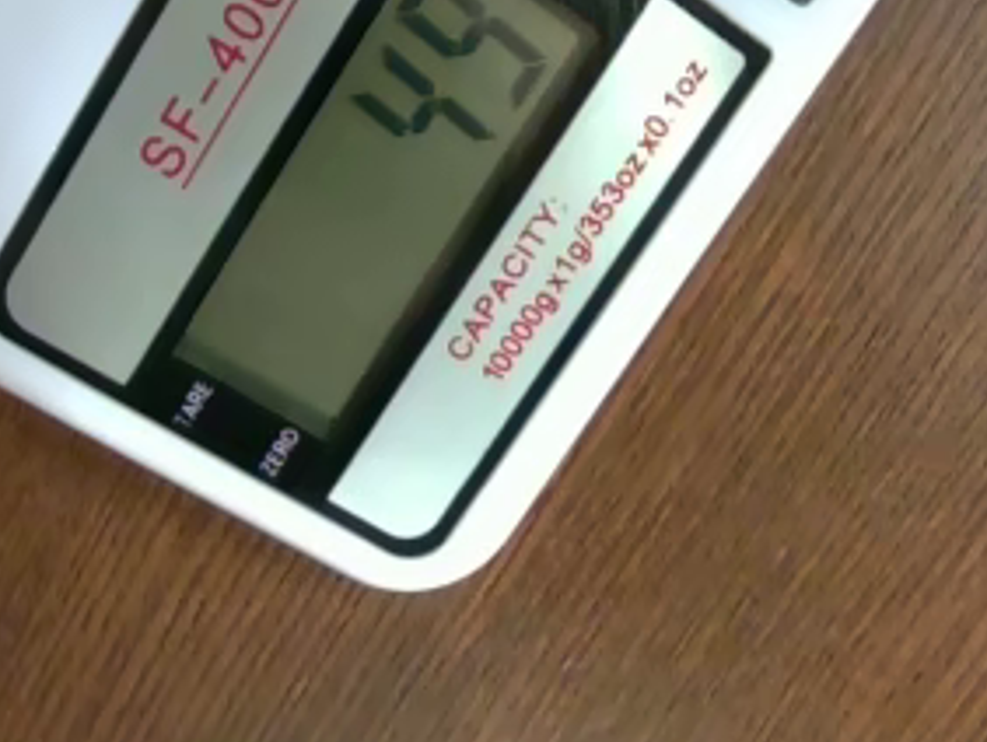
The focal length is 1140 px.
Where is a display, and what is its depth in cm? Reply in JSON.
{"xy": [470, 57], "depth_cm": 11.6}
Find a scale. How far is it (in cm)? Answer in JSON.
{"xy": [260, 113], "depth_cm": 11.5}
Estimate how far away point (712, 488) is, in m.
0.146
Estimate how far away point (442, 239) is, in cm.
12.1
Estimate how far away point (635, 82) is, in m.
0.119
